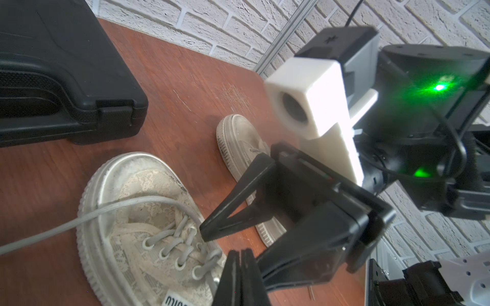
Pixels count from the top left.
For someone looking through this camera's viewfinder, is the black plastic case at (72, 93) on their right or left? Left
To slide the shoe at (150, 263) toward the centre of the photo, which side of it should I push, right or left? Left
